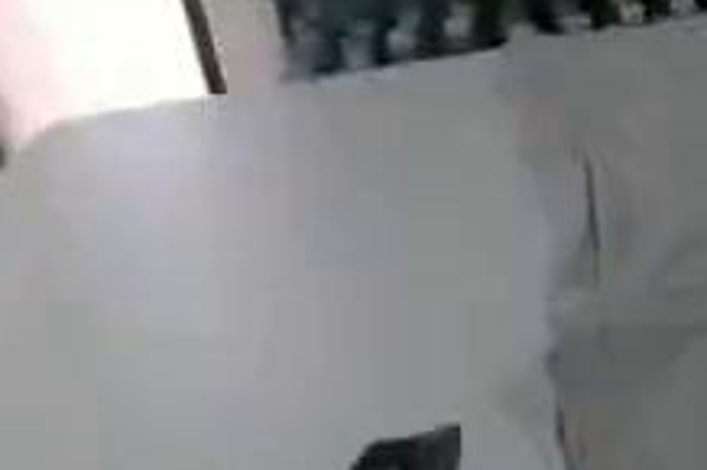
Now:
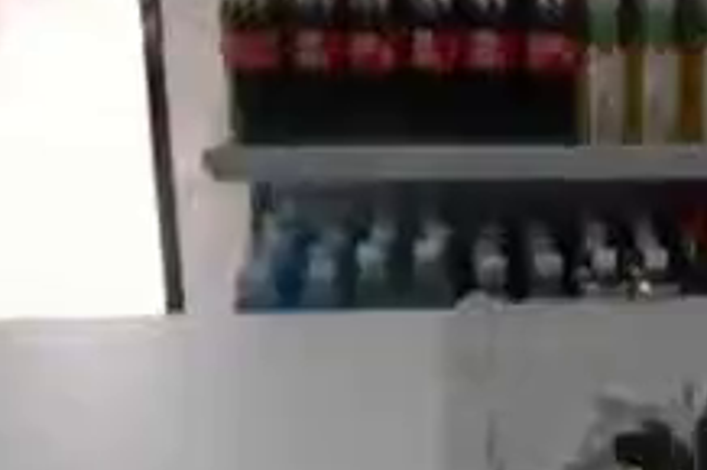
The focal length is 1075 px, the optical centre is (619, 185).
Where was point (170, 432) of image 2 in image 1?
[262, 176]
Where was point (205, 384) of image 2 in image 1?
[283, 135]
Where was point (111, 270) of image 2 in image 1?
[154, 101]
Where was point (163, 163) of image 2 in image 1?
out of view
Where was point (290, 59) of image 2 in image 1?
out of view
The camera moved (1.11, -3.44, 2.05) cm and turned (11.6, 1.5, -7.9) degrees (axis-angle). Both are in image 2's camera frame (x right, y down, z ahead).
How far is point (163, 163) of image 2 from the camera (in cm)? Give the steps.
Match in image 1: out of view, so can't triangulate
Depth by eye ≈ 119.4 cm
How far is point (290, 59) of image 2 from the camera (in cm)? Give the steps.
Match in image 1: out of view, so can't triangulate
Depth by eye ≈ 129.4 cm
